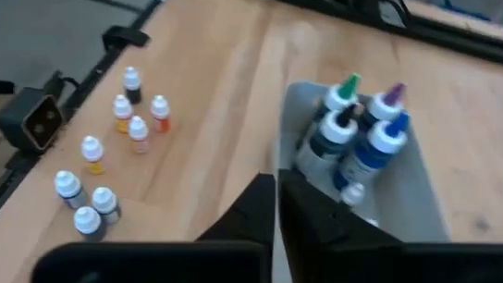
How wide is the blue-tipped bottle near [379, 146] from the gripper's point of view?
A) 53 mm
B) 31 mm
B)
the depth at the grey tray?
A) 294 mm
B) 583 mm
A)
